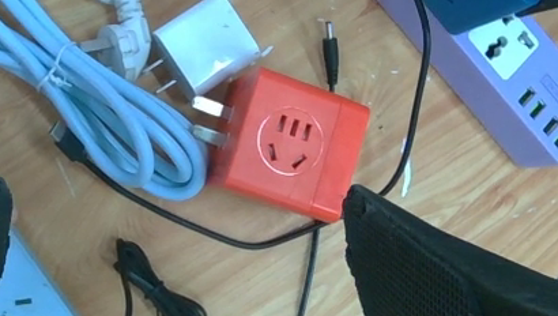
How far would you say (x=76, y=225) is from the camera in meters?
0.30

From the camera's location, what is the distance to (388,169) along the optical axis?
36.0cm

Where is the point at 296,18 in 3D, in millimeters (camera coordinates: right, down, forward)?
(9, -81, 343)

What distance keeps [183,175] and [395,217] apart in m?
0.18

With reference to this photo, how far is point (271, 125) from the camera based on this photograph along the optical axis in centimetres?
27.4

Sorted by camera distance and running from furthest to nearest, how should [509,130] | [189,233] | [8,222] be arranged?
[509,130] > [189,233] > [8,222]

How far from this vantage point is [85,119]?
286mm

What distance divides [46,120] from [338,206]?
0.15 m

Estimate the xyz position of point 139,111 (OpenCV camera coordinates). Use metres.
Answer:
(-0.066, -0.022, 0.270)

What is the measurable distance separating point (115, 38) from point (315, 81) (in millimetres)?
121

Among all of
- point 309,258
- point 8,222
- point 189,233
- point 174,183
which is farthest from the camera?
point 309,258

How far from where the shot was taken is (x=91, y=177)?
30.3cm

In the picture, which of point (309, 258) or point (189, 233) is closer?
point (189, 233)

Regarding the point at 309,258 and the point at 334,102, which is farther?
the point at 309,258

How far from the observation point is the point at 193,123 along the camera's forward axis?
1.034 feet

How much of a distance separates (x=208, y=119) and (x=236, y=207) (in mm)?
52

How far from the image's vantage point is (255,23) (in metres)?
0.34

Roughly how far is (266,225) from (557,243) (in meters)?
0.19

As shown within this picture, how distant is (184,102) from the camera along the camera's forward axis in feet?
1.04

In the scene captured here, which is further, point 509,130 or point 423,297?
point 509,130

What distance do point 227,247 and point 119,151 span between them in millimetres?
81

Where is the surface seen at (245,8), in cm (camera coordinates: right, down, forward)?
(-2.0, -8.5, 33.3)

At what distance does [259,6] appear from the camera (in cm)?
33.6
